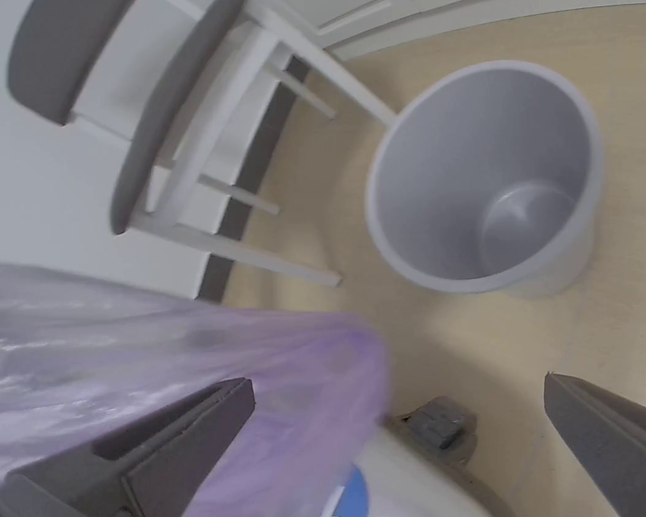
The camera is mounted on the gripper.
From the look of it, the spot at pixel (467, 247) is 435 millimetres from the camera.
From where the picture was taken, the spot at pixel (621, 212) is about 299 millimetres away.
The real-world distance between the spot at pixel (393, 167) and the spot at pixel (553, 487) is approximately 461 millimetres.
